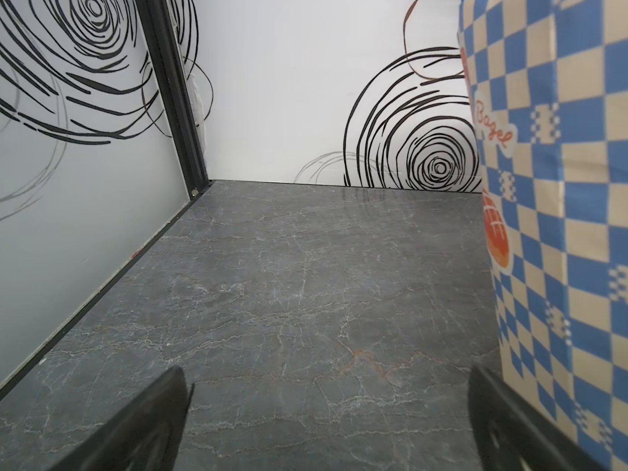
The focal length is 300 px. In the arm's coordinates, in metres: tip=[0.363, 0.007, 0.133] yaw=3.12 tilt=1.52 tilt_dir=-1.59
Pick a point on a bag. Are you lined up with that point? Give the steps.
Bag: pixel (621, 168)
Spot straight below the gripper: below the image
Gap right in the image ≈ 0.083 m
Gap up in the image ≈ 0.019 m
Image right, in the arm's axes = (cos(yaw), sin(yaw)) = (cos(3.12), sin(3.12)) = (-1.000, 0.022)
Image up, in the arm's axes = (-sin(yaw), cos(yaw)) = (-0.022, -1.000)
Move = gap right × image right + gap up × image up = 0.083 × (-1.000, 0.022) + 0.019 × (-0.022, -1.000) = (-0.083, -0.017) m
Target = tip + move = (0.363, 0.007) + (-0.083, -0.017) = (0.280, -0.010) m
Length of the move = √((-0.083)² + (-0.017)²) = 0.085 m
Lined up (within 0.02 m)? 0.085 ≥ 0.02, so no
